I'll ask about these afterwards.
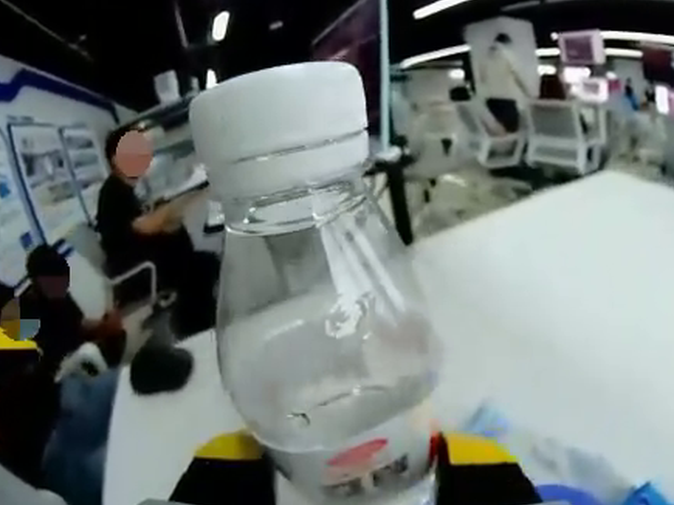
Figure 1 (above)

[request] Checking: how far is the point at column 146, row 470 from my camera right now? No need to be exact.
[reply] about 220 mm
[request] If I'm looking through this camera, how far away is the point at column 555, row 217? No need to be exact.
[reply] about 481 mm
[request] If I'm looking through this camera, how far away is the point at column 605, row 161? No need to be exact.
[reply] about 2066 mm
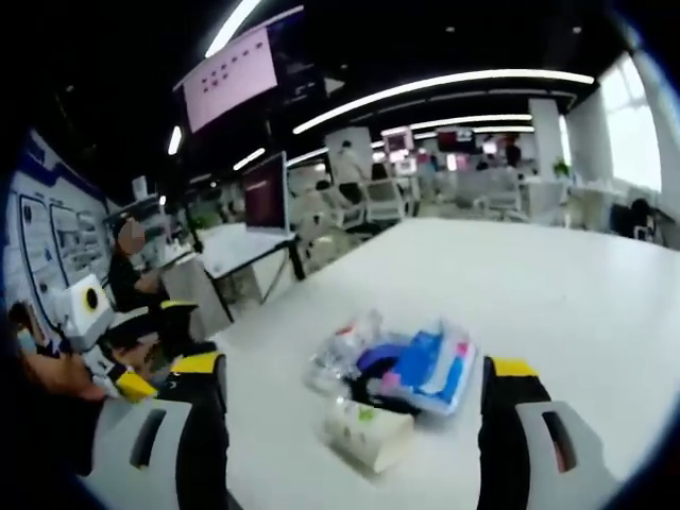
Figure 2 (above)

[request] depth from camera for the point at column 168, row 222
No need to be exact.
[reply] about 3335 mm
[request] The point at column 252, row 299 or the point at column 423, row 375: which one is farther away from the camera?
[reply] the point at column 252, row 299
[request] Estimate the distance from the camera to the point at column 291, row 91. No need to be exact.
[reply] about 480 mm
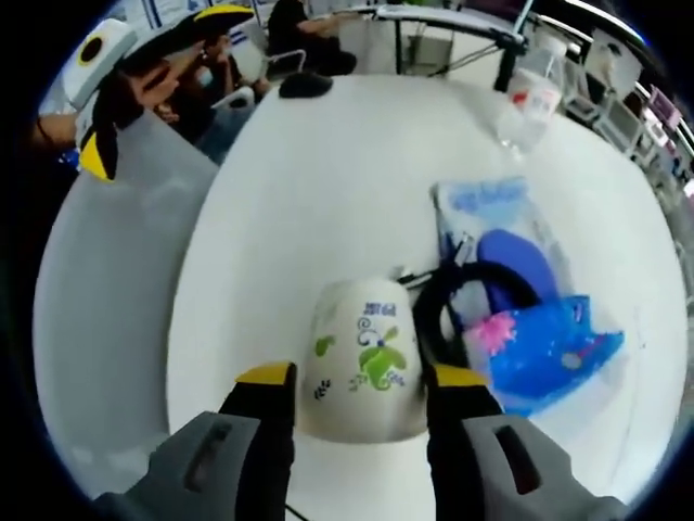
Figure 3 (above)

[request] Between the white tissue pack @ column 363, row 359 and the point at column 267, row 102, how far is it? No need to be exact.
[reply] about 415 mm
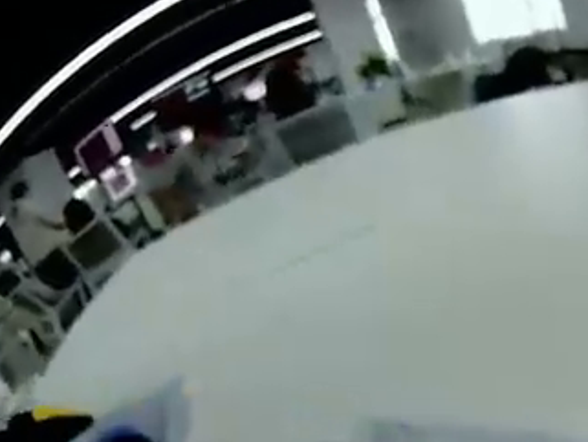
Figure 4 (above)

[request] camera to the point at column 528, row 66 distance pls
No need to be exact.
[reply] about 1983 mm
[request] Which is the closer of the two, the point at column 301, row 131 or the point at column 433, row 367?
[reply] the point at column 433, row 367
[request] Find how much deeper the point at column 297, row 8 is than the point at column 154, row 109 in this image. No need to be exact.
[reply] about 2039 mm
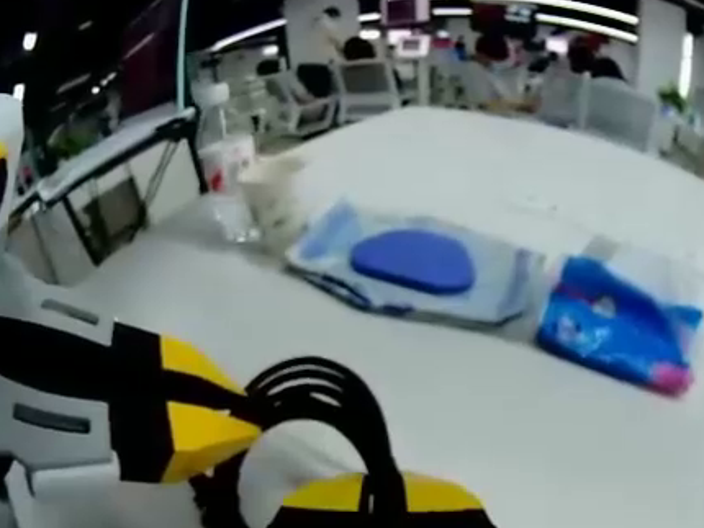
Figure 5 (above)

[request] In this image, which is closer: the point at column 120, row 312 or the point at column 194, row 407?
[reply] the point at column 194, row 407
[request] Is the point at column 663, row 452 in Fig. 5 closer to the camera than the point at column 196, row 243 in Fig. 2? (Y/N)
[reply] Y
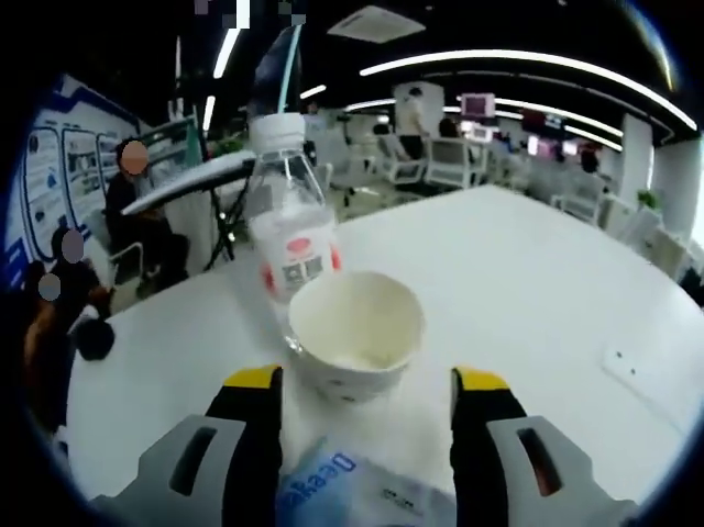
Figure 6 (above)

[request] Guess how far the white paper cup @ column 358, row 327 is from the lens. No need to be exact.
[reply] about 150 mm
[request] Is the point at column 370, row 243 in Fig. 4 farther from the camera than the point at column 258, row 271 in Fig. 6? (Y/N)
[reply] Y
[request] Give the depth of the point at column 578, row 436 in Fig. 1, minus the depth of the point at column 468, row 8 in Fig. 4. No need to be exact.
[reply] -3481 mm
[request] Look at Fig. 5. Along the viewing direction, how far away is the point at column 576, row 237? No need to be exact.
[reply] about 323 mm
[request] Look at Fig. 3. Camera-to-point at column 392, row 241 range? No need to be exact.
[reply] about 183 mm
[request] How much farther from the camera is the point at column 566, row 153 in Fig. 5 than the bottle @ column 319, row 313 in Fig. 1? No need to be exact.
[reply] 521 mm
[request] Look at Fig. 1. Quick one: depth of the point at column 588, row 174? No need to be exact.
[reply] about 1931 mm
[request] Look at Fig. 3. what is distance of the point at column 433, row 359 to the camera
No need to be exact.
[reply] about 135 mm
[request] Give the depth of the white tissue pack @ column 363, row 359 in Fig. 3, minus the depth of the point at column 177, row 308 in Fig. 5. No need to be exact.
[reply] -208 mm
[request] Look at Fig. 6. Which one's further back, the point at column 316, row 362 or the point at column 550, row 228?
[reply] the point at column 550, row 228
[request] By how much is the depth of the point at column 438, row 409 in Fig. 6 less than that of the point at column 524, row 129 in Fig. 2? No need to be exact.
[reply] 3350 mm
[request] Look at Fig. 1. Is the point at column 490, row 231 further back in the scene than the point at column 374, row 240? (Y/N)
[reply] Y
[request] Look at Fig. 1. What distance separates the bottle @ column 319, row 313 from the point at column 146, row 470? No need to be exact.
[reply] about 306 mm
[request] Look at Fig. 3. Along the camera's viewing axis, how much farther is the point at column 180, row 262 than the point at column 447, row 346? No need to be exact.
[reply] about 72 mm
